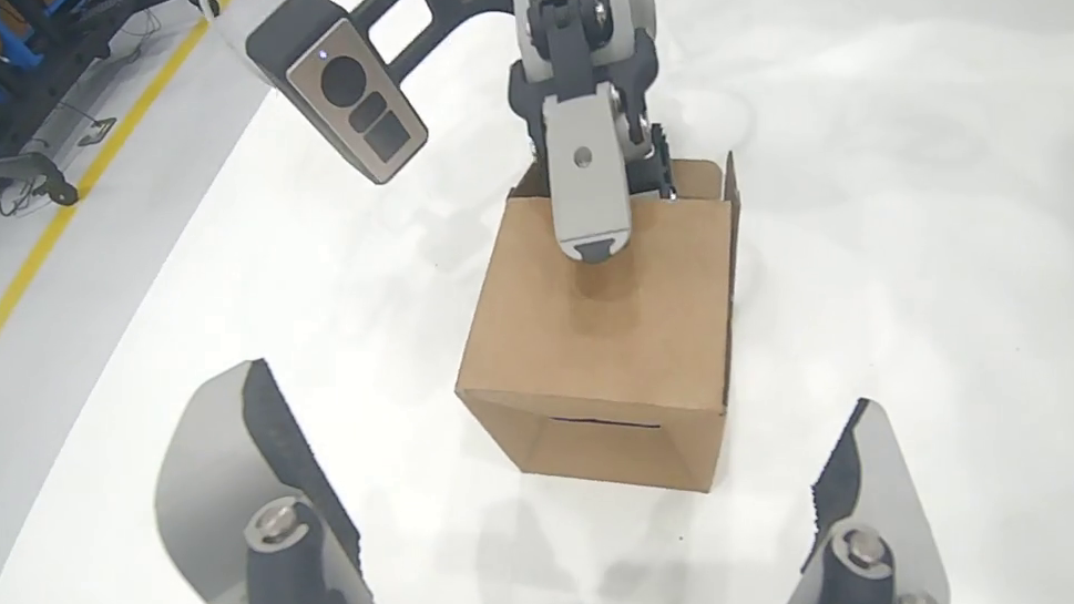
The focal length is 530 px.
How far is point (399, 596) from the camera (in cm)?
21.4
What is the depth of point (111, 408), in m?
0.281
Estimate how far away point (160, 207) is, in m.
1.422
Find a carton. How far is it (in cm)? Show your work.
Location: (614, 318)
Edges: (478, 301), (731, 325)
Span in pixels = sqrt((731 - 478)**2 + (325 - 301)**2) = 254 px
Actual span ~ 8.4 cm
Distance from the camera = focal length * actual span / span in pixels = 530 * 8.4 / 254 = 17.5 cm
